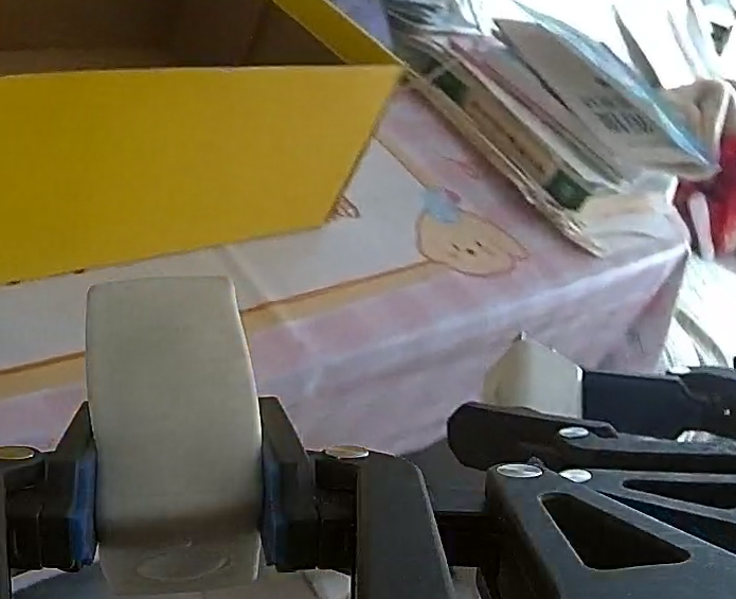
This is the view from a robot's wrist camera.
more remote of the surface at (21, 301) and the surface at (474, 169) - The surface at (474, 169).
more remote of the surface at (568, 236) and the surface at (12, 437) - The surface at (568, 236).
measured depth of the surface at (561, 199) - 645 mm.
